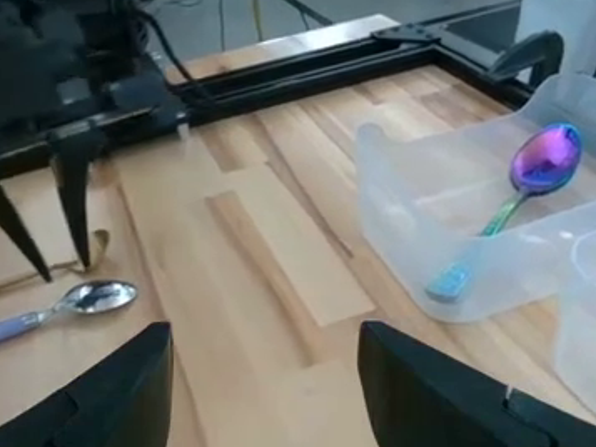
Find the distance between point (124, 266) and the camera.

About 410mm.

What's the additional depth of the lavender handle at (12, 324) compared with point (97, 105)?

About 53mm.

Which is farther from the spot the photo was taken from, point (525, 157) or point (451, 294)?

Point (525, 157).

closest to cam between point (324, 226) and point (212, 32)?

Point (324, 226).

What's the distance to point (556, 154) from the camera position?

About 425mm.

